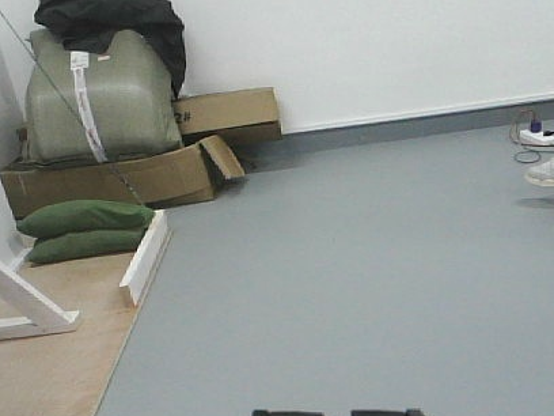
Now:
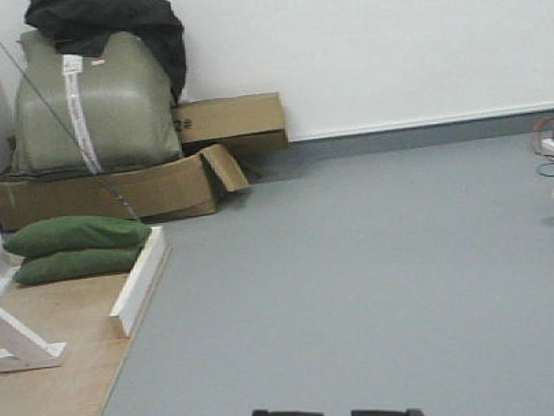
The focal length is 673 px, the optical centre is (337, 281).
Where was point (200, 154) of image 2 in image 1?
[199, 144]
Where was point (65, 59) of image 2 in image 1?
[73, 55]
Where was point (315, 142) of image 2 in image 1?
[307, 134]
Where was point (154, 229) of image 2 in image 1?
[157, 212]
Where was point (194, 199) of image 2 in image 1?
[194, 186]
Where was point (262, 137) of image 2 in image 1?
[257, 129]
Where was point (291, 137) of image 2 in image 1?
[284, 129]
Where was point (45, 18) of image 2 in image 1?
[54, 17]
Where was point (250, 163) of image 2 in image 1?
[245, 154]
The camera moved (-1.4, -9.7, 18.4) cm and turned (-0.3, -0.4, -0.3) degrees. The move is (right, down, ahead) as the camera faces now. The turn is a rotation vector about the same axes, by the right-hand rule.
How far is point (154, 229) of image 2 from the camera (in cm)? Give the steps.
In image 1: (157, 212)
Lens distortion: small
Without the rotation = (157, 212) rotated by (0.3, 0.4, 0.3) degrees = (162, 208)
Shift in y = 208 − 229 = -21 px
Pixels from centre = 208 − 281 = -73 px
Depth = (focal length × move down − pixels from centre × move ahead) ÷ shift = (673 × (-9.7) − (-73) × 18.4) ÷ (-21) = (-6528.1 − (-1343.2)) ÷ (-21) = -5184.9 ÷ (-21) = 246.9 cm
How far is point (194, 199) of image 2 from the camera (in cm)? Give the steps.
In image 1: (194, 186)
Lens distortion: small
Without the rotation = (194, 186) rotated by (0.3, 0.4, 0.3) degrees = (199, 182)
Shift in y = 182 − 199 = -17 px
Pixels from centre = 182 − 281 = -99 px
Depth = (focal length × move down − pixels from centre × move ahead) ÷ shift = (673 × (-9.7) − (-99) × 18.4) ÷ (-17) = (-6528.1 − (-1821.6)) ÷ (-17) = -4706.5 ÷ (-17) = 276.9 cm
